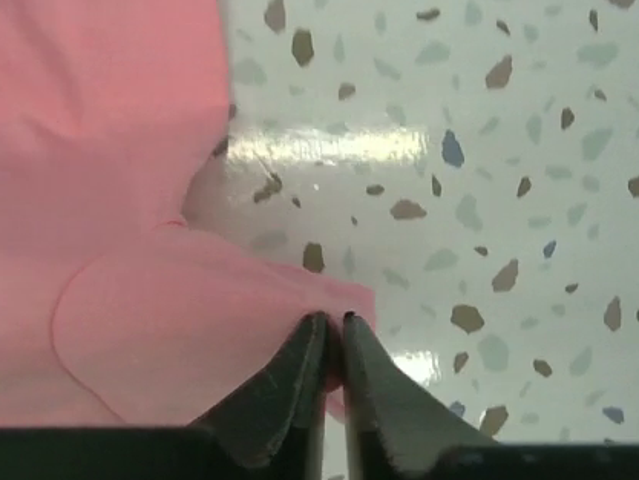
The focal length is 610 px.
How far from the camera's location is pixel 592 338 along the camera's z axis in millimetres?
365

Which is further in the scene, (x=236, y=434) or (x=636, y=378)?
(x=636, y=378)

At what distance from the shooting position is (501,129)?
1.160ft

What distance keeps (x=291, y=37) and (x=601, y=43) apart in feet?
0.610

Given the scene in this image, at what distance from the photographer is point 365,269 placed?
34.8 centimetres

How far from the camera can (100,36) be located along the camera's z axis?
0.316 meters

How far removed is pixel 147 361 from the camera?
11.15 inches

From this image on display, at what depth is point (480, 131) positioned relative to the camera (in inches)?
13.86

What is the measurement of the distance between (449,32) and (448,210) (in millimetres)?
102

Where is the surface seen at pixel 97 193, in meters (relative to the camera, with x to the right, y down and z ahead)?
(-0.113, -0.023, 0.311)

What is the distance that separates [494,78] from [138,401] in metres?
0.263

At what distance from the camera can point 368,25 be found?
34.3 centimetres

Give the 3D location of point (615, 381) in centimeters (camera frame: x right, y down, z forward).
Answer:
(18.5, 8.8, 36.7)

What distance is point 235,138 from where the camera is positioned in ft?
1.107

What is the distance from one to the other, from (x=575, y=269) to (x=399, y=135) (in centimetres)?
13.6

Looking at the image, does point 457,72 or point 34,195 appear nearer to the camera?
point 34,195

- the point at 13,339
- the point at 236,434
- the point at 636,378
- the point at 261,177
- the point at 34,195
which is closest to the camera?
the point at 236,434

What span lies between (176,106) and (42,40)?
0.074 meters

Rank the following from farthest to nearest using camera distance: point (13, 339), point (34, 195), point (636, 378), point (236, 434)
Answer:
point (636, 378)
point (34, 195)
point (13, 339)
point (236, 434)

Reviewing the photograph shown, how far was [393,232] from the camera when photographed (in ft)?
1.144

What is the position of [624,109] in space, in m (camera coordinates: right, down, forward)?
(0.186, -0.079, 0.361)

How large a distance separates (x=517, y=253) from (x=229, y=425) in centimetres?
30.8

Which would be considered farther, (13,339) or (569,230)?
(569,230)
